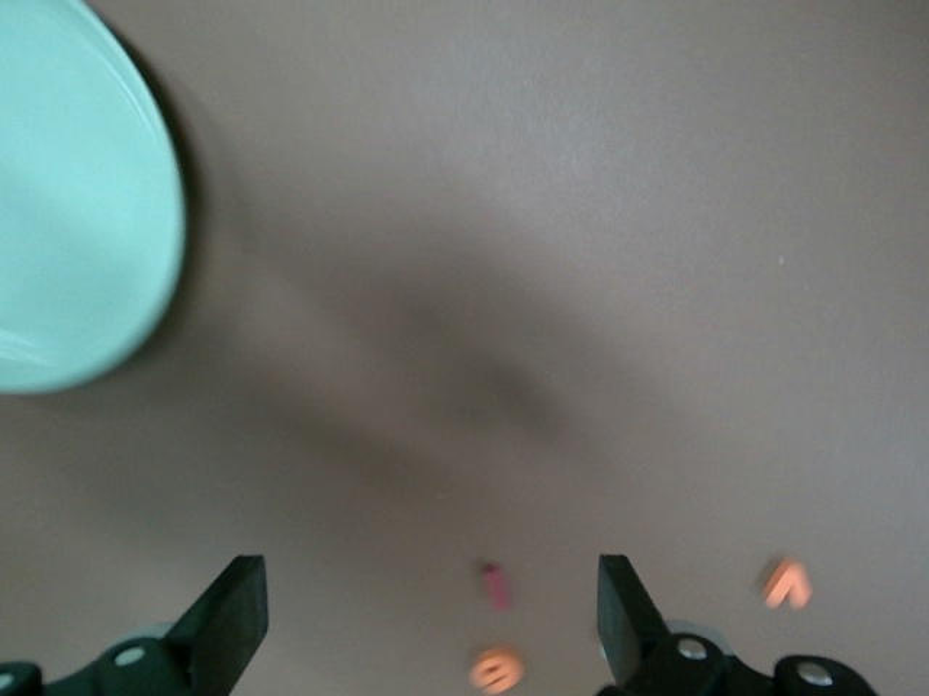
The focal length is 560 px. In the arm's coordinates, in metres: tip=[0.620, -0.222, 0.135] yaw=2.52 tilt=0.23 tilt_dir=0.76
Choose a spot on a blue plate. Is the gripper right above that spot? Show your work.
Blue plate: pixel (92, 196)
Where the gripper would land: (460, 389)
Error right in the image: about -0.177 m
Error up in the image: about 0.102 m
Image right, in the arm's axes = (cos(yaw), sin(yaw)) = (cos(2.52), sin(2.52)) = (-0.813, 0.582)
Image up, in the arm's axes = (-sin(yaw), cos(yaw)) = (-0.582, -0.813)
Move = error right * image right + error up * image up = -0.177 * (-0.813, 0.582) + 0.102 * (-0.582, -0.813) = (0.085, -0.186) m
Target = tip + move = (0.620, -0.222) + (0.085, -0.186) = (0.705, -0.408) m
Length of the move = sqrt(0.085^2 + (-0.186)^2) = 0.205 m
Lined up (within 0.02 m)? 0.205 >= 0.02, so no
